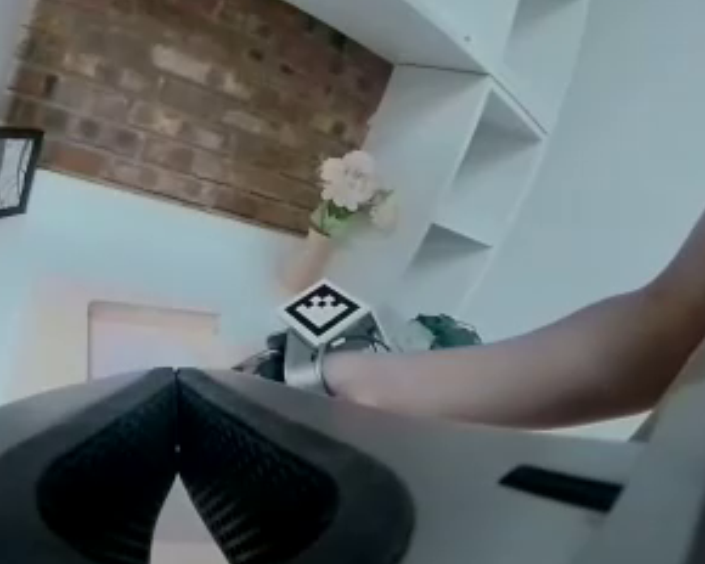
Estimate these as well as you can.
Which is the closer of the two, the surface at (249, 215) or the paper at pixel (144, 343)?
That would be the paper at pixel (144, 343).

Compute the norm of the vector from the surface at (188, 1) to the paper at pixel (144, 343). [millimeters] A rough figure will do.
Roughly 584 millimeters.

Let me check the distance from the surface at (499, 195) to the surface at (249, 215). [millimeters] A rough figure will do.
~565 millimeters

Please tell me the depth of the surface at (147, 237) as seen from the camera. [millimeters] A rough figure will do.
Its depth is about 596 millimeters.

